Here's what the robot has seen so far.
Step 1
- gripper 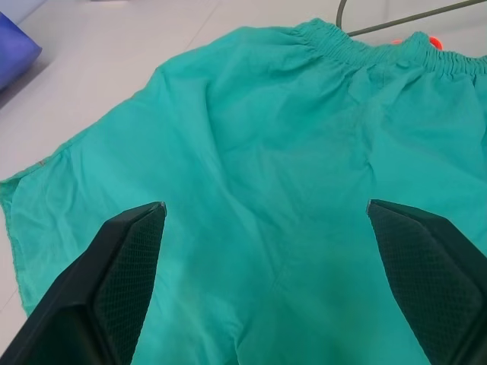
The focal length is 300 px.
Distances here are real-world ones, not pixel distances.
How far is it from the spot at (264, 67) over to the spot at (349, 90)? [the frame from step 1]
7.8 cm.

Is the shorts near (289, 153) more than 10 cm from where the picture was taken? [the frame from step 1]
Yep.

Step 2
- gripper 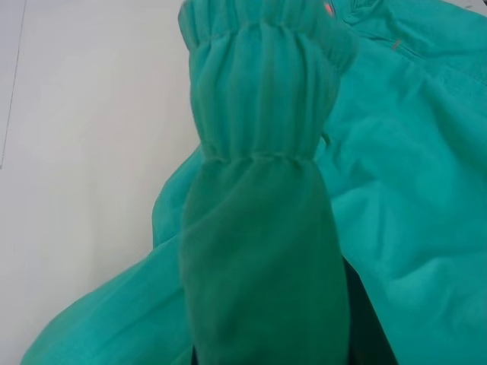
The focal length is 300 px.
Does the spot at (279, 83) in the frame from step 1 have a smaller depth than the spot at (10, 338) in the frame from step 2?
Nope.

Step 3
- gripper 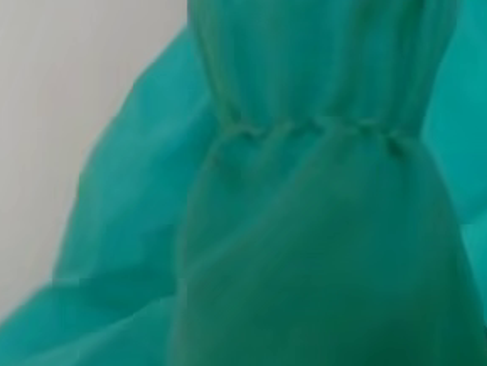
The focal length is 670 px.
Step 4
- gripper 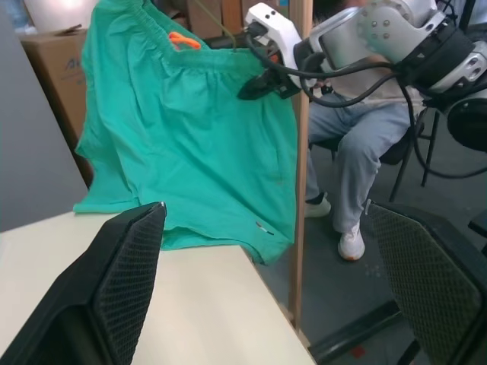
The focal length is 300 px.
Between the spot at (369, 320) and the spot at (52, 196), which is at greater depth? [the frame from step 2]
The spot at (52, 196).

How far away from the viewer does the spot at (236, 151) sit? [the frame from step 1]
22.0 cm.

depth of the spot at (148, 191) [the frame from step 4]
42.6 cm.

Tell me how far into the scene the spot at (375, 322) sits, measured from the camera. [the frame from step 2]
6.1 cm.

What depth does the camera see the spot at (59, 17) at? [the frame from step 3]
25.2 cm.

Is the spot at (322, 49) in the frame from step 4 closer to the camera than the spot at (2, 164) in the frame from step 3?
Nope.

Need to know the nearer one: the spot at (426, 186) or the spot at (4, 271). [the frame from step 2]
The spot at (426, 186).

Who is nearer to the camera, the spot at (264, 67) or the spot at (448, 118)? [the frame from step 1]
The spot at (448, 118).

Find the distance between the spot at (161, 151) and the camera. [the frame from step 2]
19.2 cm.

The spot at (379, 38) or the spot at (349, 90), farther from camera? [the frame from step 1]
The spot at (379, 38).

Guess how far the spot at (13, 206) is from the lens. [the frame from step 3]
22.0 cm.

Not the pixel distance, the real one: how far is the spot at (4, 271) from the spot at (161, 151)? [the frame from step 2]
12.9 cm.

